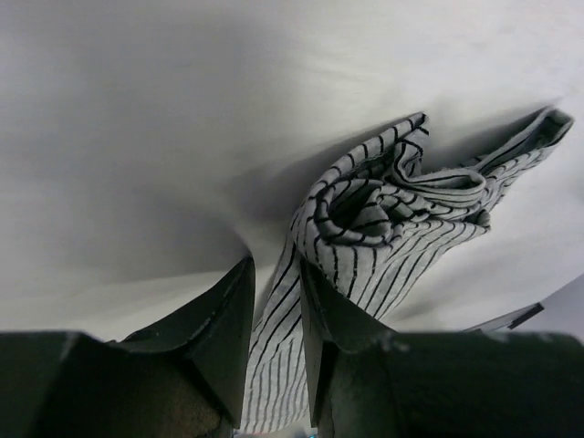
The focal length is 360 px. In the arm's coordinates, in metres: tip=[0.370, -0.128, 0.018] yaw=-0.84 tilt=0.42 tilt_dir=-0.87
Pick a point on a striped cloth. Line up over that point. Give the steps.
Striped cloth: pixel (378, 219)
Spot straight below the gripper: (271, 249)
Gap right in the image ≈ 0.038 m
Gap up in the image ≈ 0.021 m
Image right, in the arm's axes = (cos(yaw), sin(yaw)) = (cos(-0.84), sin(-0.84)) = (0.667, -0.745)
Image up, in the arm's axes = (-sin(yaw), cos(yaw)) = (0.745, 0.667)
Move = gap right * image right + gap up * image up = 0.038 * (0.667, -0.745) + 0.021 * (0.745, 0.667) = (0.041, -0.014) m
Goal = tip + move = (0.370, -0.128) + (0.041, -0.014) = (0.411, -0.142) m
Distance to move = sqrt(0.041^2 + (-0.014)^2) = 0.043 m
Lined up before moving (within 0.02 m)? 0.043 >= 0.02, so no
